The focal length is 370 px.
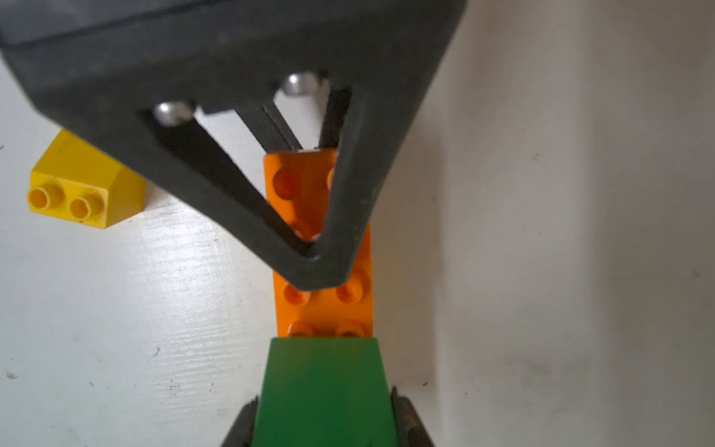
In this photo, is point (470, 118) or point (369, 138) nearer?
point (369, 138)

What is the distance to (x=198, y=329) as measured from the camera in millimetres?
181

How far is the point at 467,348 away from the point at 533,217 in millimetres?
68

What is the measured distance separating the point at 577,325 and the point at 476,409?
0.209ft

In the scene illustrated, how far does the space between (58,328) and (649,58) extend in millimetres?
297

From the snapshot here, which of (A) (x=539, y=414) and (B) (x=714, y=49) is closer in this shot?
(B) (x=714, y=49)

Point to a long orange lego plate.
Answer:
(321, 301)

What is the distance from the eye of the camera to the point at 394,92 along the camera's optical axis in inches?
2.54

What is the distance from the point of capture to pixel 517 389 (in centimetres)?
20.4

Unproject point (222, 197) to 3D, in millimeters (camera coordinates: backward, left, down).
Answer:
(-76, 29, -5)

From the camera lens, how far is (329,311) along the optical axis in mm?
115

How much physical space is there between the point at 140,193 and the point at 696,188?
25.1cm

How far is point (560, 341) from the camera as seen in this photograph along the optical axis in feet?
0.654

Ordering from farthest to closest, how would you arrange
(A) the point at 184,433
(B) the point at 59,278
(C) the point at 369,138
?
(A) the point at 184,433 → (B) the point at 59,278 → (C) the point at 369,138

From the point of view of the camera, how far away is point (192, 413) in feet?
0.631

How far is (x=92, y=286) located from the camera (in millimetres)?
170

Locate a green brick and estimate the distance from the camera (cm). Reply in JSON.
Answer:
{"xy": [324, 406], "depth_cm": 8.7}

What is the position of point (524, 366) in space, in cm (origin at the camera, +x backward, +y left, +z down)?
(-20.1, -8.3, 6.7)

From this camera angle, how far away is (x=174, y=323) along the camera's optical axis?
17.9 cm

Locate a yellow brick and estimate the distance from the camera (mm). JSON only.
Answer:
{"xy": [84, 188], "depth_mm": 133}
